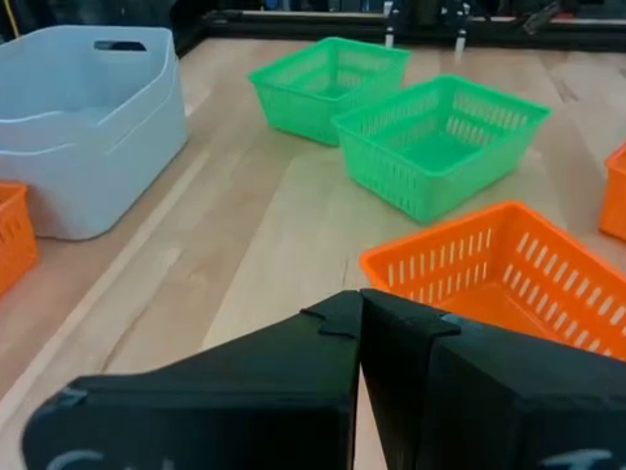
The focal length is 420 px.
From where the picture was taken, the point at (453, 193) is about 0.343 m away.
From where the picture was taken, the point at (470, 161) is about 0.323 m away.
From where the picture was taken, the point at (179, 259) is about 0.327 m away.
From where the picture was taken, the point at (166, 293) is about 0.301 m away.
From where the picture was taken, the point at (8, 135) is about 0.288 m away.
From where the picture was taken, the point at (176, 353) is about 0.264 m away.
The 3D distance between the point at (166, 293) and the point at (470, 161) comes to 0.246 m.
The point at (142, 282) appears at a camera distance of 0.309 m.
